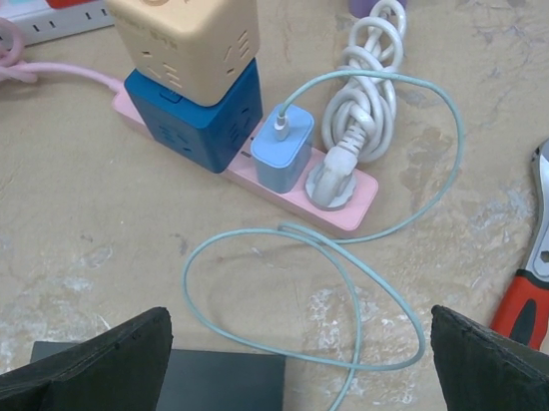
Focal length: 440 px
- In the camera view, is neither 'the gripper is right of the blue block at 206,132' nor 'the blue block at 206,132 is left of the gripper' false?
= yes
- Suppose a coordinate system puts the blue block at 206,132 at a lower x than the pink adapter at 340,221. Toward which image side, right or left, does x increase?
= right
